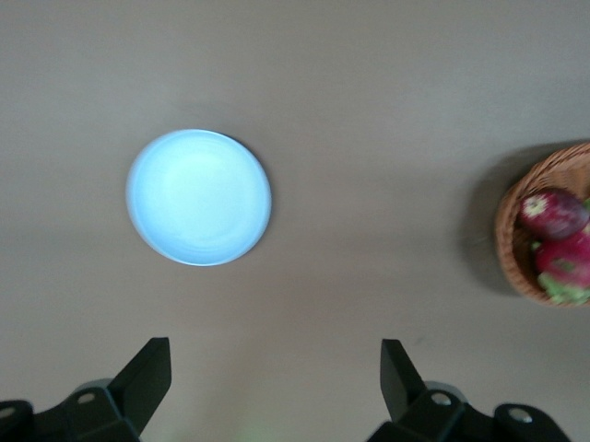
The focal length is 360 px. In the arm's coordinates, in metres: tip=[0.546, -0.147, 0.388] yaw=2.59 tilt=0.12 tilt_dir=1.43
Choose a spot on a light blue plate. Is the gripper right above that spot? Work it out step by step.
Light blue plate: at (199, 189)
Spot straight below the gripper: (278, 215)
Gap right in the image ≈ -0.115 m
Gap up in the image ≈ 0.044 m
Image right, in the arm's axes = (cos(yaw), sin(yaw)) = (cos(2.59), sin(2.59)) = (-0.852, 0.524)
Image up, in the arm's axes = (-sin(yaw), cos(yaw)) = (-0.524, -0.852)
Move = gap right · image right + gap up · image up = -0.115 · (-0.852, 0.524) + 0.044 · (-0.524, -0.852) = (0.075, -0.098) m
New position = tip + move = (0.546, -0.147) + (0.075, -0.098) = (0.621, -0.245) m
Length of the move = √(0.075² + (-0.098)²) = 0.123 m
Lined up (within 0.02 m)? 0.123 ≥ 0.02, so no
